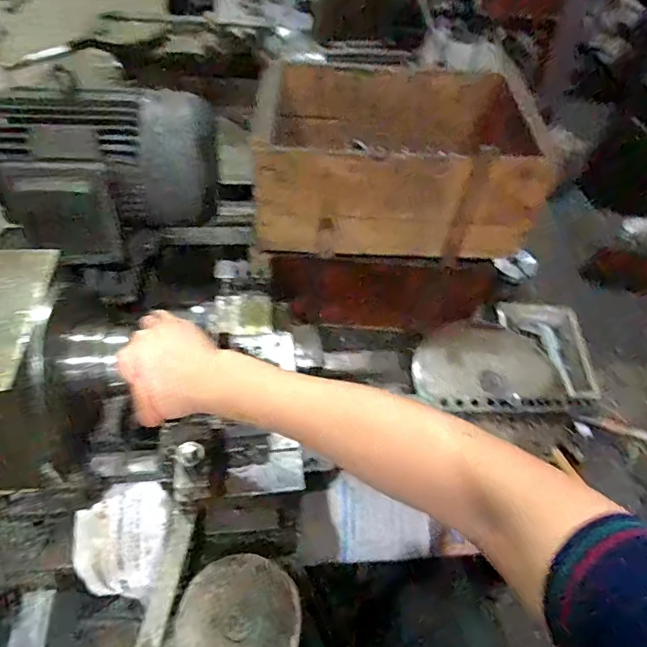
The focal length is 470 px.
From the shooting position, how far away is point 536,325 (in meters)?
0.795

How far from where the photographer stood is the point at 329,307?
774mm

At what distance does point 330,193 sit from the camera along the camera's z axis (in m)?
0.563

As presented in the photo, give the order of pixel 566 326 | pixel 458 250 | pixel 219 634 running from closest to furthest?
pixel 219 634 < pixel 458 250 < pixel 566 326

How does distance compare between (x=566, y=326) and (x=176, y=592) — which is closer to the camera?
(x=176, y=592)

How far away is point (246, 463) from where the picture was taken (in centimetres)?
43.5

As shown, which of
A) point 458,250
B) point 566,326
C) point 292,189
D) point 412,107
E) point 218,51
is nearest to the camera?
point 292,189

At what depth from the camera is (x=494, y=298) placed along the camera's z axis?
2.566 ft

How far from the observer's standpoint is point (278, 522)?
1.457 ft

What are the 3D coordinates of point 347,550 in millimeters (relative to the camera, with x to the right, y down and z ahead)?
(30, 276, 573)

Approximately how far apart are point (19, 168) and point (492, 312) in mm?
717

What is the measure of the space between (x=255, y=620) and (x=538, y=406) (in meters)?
0.372

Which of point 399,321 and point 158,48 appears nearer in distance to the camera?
point 399,321

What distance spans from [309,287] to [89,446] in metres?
0.403

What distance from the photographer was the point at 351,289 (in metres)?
0.763

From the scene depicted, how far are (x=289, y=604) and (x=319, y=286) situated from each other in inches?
18.78

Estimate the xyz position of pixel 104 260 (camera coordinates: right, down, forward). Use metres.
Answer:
(-0.310, -0.088, 0.665)

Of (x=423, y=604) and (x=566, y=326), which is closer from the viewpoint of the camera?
(x=423, y=604)

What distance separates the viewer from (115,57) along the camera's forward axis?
114.6cm

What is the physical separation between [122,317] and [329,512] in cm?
40.5

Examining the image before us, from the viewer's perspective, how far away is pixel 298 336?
60.2cm

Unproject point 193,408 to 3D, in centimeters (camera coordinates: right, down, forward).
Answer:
(-10.1, 6.6, 36.7)

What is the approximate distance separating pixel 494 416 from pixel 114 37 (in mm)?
1236
